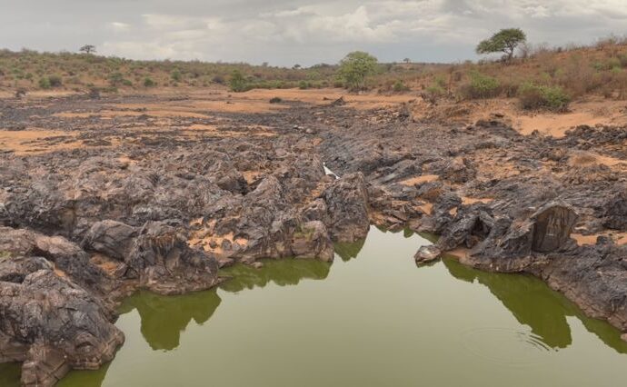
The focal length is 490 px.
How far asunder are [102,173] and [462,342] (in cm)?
1449

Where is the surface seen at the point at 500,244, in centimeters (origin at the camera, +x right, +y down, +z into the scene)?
(561, 154, 1483)

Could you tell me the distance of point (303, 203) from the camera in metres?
19.9

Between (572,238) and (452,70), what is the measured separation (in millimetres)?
43042

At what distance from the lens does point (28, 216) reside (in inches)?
619

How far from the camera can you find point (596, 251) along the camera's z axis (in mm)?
13312

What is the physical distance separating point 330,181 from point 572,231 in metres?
11.0

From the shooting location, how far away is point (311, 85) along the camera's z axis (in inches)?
2805

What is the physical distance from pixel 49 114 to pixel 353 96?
3152 cm

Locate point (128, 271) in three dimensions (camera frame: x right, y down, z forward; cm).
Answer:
(-522, 219, 1392)

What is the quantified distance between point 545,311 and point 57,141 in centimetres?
2851

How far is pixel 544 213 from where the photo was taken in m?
13.9

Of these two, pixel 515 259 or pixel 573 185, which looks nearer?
pixel 515 259

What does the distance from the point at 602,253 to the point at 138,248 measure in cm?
1254

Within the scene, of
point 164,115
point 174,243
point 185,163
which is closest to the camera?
point 174,243

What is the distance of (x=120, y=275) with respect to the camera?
1376 cm

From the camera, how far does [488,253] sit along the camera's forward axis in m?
15.0

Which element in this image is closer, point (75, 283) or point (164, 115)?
point (75, 283)

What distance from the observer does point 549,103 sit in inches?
1232

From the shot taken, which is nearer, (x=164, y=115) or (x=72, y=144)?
(x=72, y=144)

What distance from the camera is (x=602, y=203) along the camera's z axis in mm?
16484

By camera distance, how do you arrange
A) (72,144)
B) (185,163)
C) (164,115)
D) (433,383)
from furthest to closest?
(164,115), (72,144), (185,163), (433,383)

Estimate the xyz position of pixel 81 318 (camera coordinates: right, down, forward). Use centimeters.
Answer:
(-472, 254, 1002)
